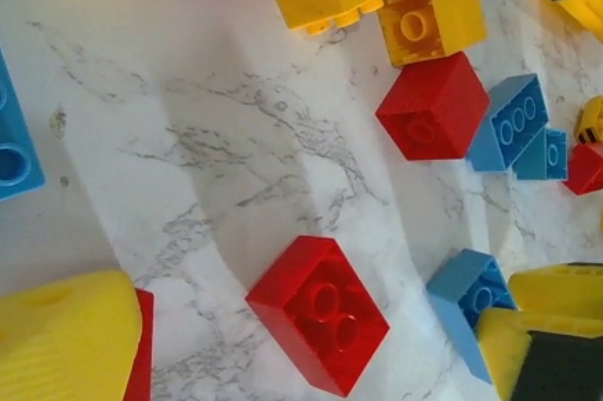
<question>Which direction, left or right in the image, do you nudge the red brick at (x=319, y=313) to move it nearer the upside-down blue brick at (x=469, y=299)?</question>
<answer>right</answer>
<question>In a Ken Burns effect going from the upside-down blue brick at (x=469, y=299) to the red brick at (x=319, y=313), does the view drift left or right?</question>
<answer>left</answer>
